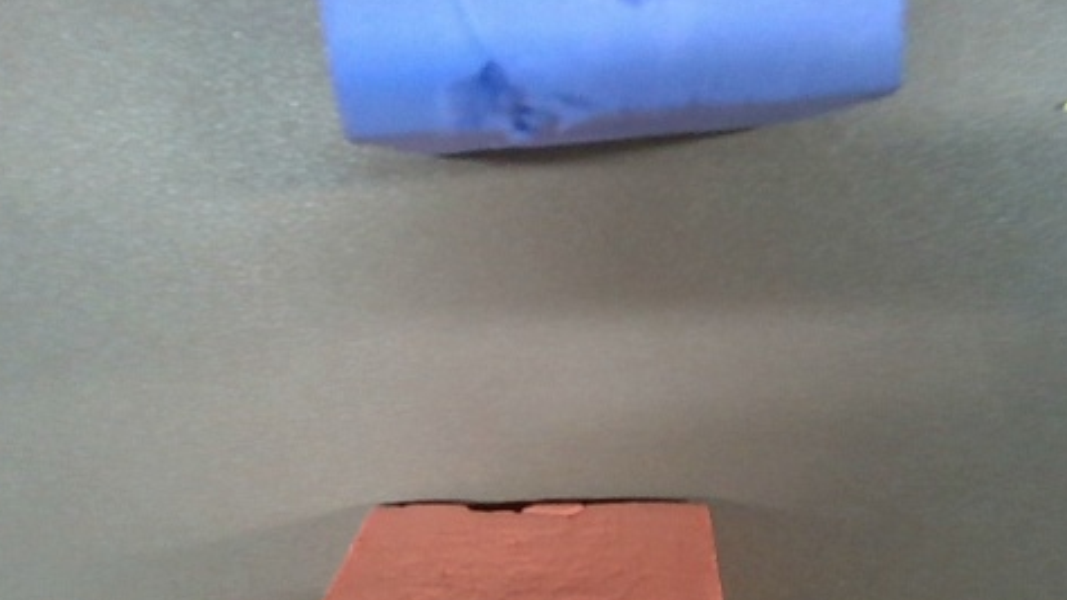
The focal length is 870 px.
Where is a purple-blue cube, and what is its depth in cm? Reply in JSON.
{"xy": [603, 5], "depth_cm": 9.1}
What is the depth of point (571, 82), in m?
0.093
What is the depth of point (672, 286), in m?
0.157
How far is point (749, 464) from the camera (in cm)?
16.6
